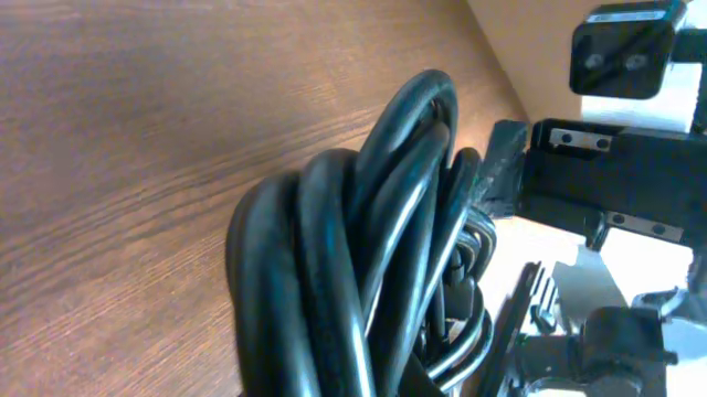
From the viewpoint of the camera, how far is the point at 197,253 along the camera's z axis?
0.841 feet

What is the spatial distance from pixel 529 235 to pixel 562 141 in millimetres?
479

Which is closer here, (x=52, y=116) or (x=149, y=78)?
(x=52, y=116)

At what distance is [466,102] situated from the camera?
2.095ft

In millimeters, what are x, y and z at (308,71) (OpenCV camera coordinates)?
(-50, -141, 393)

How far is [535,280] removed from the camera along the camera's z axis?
0.562 m

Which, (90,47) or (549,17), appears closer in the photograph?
(90,47)

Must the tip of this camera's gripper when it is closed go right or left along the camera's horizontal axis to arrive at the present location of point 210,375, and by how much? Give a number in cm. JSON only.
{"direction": "left", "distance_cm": 9.5}

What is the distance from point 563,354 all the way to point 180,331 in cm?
39.9

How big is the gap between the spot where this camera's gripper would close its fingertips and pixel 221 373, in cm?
19.2

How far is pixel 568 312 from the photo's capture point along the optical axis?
0.571 m

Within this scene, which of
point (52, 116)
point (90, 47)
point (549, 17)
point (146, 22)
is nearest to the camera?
point (52, 116)

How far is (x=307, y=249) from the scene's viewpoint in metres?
0.062

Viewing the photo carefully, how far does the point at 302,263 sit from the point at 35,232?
22.2 centimetres

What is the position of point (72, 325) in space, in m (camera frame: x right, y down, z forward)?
(-0.159, 0.072, 0.200)

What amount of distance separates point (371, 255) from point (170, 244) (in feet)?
0.724

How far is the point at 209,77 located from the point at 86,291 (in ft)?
0.627

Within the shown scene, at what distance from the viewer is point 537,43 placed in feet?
2.554

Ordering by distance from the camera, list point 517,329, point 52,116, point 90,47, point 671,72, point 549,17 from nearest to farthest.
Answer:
point 671,72, point 52,116, point 90,47, point 517,329, point 549,17

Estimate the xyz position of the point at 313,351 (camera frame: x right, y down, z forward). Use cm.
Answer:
(-0.6, 2.4, 5.7)

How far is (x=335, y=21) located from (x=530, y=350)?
1.551 feet

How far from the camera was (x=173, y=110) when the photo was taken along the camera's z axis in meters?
0.278

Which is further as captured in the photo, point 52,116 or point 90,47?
point 90,47

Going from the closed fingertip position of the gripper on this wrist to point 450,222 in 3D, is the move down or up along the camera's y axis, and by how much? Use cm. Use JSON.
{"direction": "up", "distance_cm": 2.8}

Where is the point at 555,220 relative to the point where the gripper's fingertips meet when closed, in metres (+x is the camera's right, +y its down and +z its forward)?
(0.123, -0.021, 0.121)

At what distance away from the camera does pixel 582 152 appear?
0.200 meters

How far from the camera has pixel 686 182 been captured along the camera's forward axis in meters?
0.171
